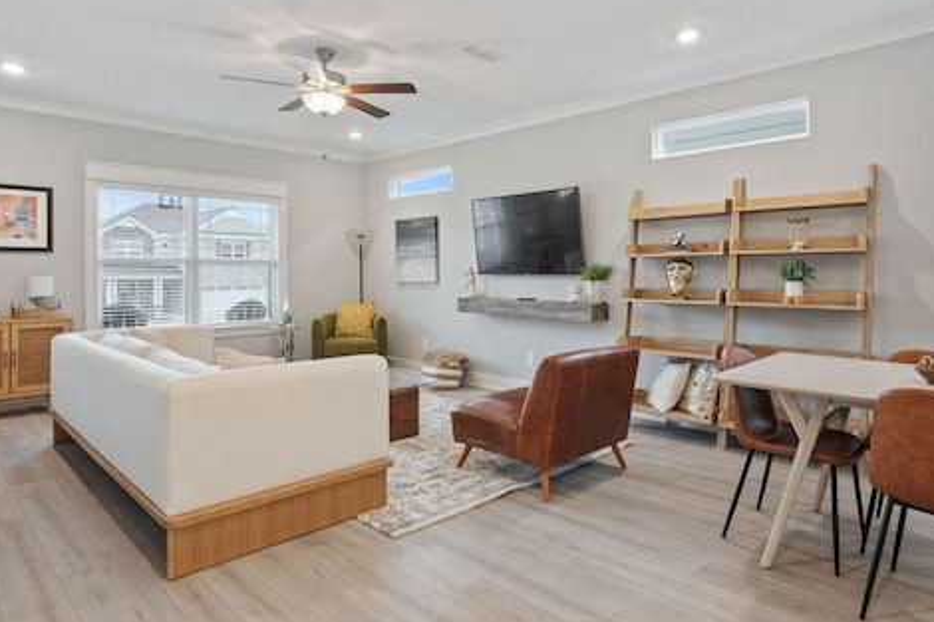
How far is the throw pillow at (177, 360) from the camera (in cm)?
309.4
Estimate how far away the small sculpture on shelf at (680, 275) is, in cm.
458.2
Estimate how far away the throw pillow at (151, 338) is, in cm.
469.1
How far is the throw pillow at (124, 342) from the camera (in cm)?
365.7
